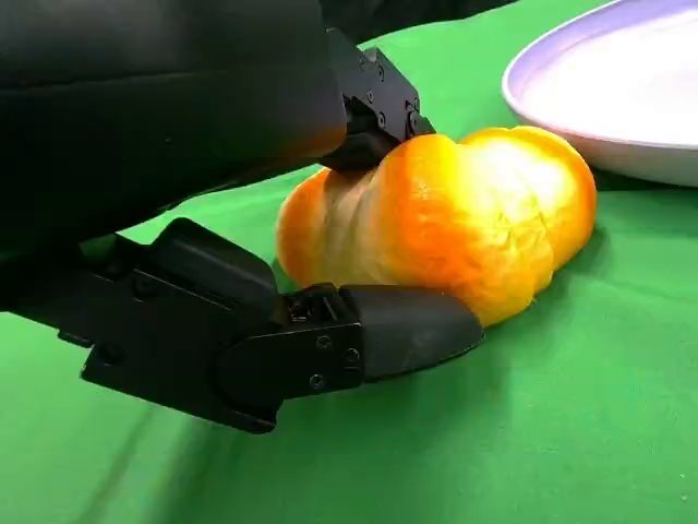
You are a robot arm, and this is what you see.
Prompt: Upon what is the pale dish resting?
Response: A green cloth-like surface.

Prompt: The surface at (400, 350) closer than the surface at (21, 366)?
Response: Yes.

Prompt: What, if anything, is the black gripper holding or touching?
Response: The gripper has its fingers around a lumpy, golden-orange object that resembles a bread roll.

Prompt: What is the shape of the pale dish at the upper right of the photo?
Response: The visible part of the dish has a curved rim, which suggests a round shape.

